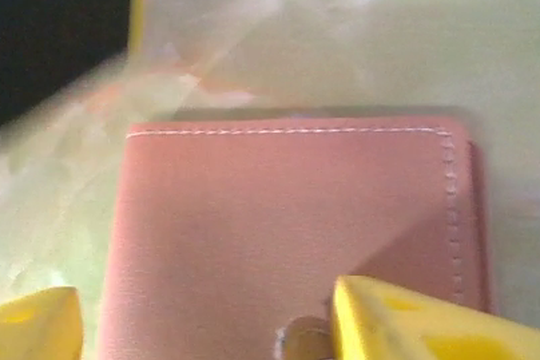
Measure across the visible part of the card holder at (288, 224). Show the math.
Actual span ≈ 8.0 cm
Opposite edges: (107, 271), (487, 267)
Span in pixels = √((487 - 107)² + (271 - 267)²) = 380 px
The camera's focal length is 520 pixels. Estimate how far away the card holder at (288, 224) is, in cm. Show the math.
Distance from the camera = focal length × actual span / span in pixels = 520 × 8.0 / 380 = 10.9 cm
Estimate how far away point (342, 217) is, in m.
0.11
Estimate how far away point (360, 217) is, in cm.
10.5
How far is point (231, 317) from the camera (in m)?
0.11
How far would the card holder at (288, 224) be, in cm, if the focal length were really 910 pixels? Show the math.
Distance from the camera = focal length × actual span / span in pixels = 910 × 8.0 / 380 = 19.2 cm
